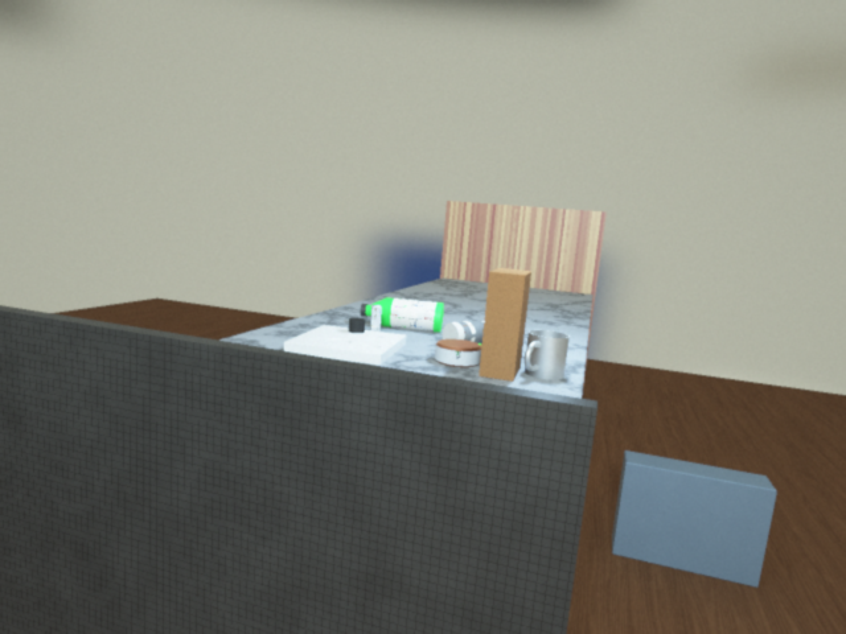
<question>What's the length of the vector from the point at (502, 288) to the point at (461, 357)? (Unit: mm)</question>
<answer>152</answer>
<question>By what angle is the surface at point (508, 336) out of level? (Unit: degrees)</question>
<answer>90</answer>
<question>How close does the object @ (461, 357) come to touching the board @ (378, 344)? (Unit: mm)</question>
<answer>79</answer>
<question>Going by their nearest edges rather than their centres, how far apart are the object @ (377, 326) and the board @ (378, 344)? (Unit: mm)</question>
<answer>31</answer>
